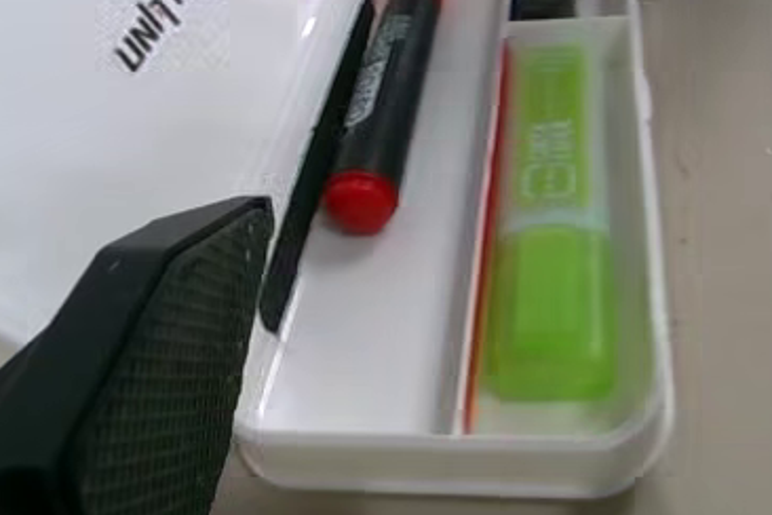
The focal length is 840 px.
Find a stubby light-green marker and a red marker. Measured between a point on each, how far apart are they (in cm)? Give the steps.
Stubby light-green marker: at (553, 226), depth ≈ 18.4 cm
Red marker: at (384, 89), depth ≈ 22.6 cm
Gap in the image plane ≈ 5.5 cm
Depth gap = 22.6 - 18.4 = 4.2 cm
Total distance = √(gap in the image plane² + depth gap²) = √(5.5² + 4.2²) = 6.9 cm
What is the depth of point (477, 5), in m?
0.283
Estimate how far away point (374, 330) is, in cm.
18.7
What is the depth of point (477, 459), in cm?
15.0
